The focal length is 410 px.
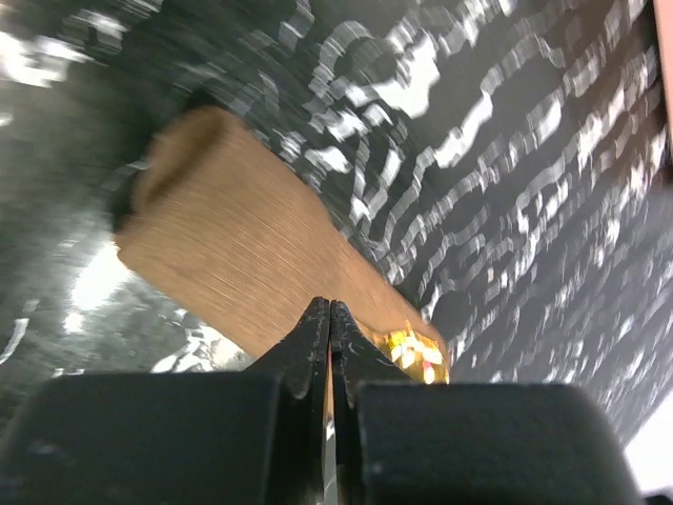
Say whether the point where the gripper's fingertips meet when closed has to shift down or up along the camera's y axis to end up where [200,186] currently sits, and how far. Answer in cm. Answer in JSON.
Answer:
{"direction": "up", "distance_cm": 4.7}

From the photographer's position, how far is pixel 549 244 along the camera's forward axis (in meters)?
0.356

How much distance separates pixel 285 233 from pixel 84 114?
0.304ft

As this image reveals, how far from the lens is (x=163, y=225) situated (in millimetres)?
165

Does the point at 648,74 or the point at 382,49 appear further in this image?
the point at 648,74

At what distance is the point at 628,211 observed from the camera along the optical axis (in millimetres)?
403

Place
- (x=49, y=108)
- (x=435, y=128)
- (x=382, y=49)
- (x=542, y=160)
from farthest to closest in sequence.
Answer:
(x=542, y=160) > (x=435, y=128) > (x=382, y=49) > (x=49, y=108)

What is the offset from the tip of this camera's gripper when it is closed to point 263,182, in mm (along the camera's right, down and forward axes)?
(-30, -51, 24)

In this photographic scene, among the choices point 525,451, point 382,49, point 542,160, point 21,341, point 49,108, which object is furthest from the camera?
point 542,160

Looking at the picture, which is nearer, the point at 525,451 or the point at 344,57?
the point at 525,451

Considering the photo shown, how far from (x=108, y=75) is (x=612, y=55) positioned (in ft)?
1.089

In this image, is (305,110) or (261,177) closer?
(261,177)

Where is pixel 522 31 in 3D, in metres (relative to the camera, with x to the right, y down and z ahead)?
(0.112, -0.138, 0.248)

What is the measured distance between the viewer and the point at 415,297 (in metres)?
0.297

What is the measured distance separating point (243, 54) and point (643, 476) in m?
0.976

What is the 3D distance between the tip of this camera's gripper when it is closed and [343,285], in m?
0.078

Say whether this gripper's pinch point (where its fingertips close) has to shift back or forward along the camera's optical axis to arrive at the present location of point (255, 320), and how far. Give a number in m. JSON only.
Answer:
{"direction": "forward", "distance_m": 0.054}

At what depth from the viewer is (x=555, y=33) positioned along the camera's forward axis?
0.859 feet

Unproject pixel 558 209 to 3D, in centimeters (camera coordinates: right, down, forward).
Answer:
(18.6, -3.9, 34.2)

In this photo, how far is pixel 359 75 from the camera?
208mm

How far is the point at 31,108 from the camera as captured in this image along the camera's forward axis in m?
0.150

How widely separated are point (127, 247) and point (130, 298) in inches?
1.61

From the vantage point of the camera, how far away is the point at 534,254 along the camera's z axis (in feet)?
1.152

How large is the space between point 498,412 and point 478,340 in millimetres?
352

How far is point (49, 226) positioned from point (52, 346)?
5.9cm

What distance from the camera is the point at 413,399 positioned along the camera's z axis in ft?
0.108

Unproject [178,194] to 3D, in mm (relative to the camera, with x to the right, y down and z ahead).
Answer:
(-63, -24, 160)
